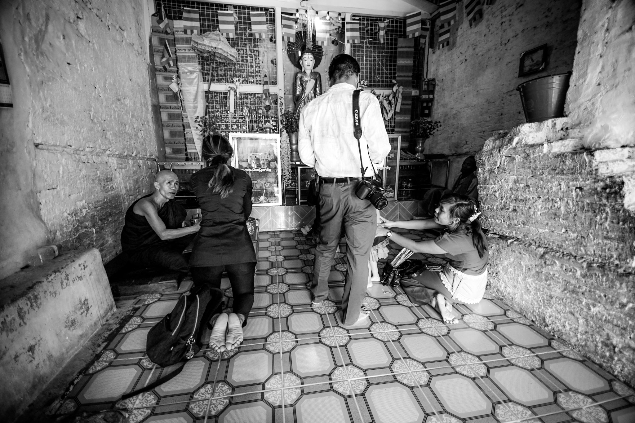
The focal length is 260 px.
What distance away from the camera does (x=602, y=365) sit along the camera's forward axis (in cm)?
188

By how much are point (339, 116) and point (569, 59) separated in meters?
4.00

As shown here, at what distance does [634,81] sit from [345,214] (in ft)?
7.03

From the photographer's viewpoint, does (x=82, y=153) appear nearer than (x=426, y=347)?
No

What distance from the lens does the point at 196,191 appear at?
2.18 meters

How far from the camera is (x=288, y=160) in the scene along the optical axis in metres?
6.58

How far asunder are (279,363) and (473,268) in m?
1.91

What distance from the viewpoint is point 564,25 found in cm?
376

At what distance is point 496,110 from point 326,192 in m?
4.70

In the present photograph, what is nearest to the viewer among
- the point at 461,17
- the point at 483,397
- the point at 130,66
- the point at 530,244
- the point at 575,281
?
the point at 483,397

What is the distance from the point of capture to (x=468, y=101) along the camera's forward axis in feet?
18.8

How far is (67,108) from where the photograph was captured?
271 centimetres

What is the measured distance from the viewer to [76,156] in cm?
283

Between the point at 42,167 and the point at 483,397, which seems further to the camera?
the point at 42,167

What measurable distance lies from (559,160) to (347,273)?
1973 millimetres

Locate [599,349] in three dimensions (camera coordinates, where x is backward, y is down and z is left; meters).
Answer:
(-1.88, 1.00, -2.03)

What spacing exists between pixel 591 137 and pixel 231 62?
674 cm

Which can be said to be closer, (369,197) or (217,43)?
(369,197)

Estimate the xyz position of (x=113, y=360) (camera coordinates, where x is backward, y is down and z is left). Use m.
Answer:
(-1.94, 1.11, 1.52)

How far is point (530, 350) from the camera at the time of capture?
2057 millimetres

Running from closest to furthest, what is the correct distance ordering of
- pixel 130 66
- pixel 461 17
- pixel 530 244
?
pixel 530 244
pixel 130 66
pixel 461 17

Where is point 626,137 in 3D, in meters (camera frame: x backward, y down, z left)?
(-1.83, -0.52, -2.16)

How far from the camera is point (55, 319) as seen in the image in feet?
6.11
